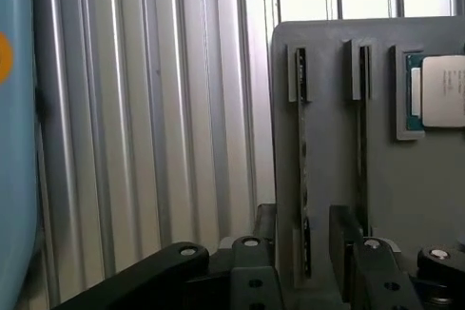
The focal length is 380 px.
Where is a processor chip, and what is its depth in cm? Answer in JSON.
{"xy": [453, 79], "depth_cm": 21.9}
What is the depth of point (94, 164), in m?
0.249
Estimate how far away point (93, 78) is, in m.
0.248
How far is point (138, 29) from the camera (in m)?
0.245
